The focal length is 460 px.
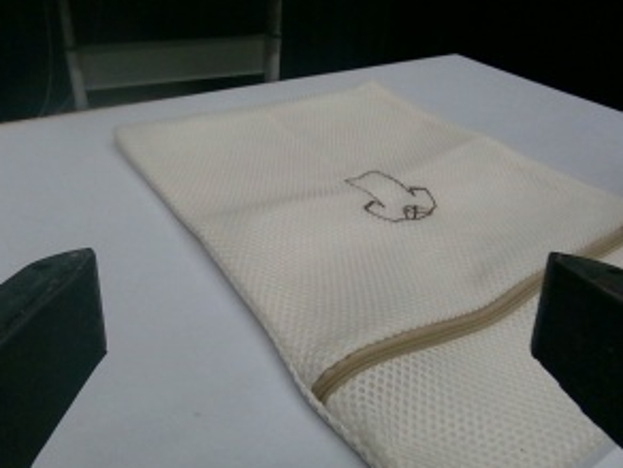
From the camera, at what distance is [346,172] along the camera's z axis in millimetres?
368

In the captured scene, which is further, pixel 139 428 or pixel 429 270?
pixel 429 270

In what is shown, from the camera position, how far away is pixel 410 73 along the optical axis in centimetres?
60.1

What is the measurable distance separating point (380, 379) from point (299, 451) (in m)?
0.049

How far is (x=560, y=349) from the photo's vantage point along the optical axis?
8.4 cm

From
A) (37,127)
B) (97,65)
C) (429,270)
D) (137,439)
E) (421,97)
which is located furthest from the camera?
(97,65)

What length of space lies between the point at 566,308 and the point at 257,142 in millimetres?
337

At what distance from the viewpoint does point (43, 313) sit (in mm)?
68

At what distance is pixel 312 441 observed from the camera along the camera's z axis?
0.188 metres

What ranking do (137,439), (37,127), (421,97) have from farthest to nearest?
(421,97) → (37,127) → (137,439)

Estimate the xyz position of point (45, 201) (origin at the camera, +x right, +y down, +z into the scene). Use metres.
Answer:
(-0.178, -0.022, 0.294)

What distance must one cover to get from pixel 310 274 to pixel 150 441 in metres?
0.123

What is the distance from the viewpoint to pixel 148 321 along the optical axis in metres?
0.226

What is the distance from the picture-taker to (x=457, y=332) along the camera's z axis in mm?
241

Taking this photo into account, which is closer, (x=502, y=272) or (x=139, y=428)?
(x=139, y=428)

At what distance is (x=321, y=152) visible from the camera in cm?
39.1

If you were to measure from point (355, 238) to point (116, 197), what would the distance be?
0.165 metres

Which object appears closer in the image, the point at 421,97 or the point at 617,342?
the point at 617,342

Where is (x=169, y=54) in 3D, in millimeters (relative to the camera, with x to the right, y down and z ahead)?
(-470, -594, 1497)

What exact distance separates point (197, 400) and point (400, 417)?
3.40 inches

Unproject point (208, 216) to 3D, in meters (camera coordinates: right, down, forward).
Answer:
(-0.068, -0.011, 0.298)

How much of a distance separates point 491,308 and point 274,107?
29.3 cm

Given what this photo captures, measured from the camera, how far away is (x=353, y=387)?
7.99 inches
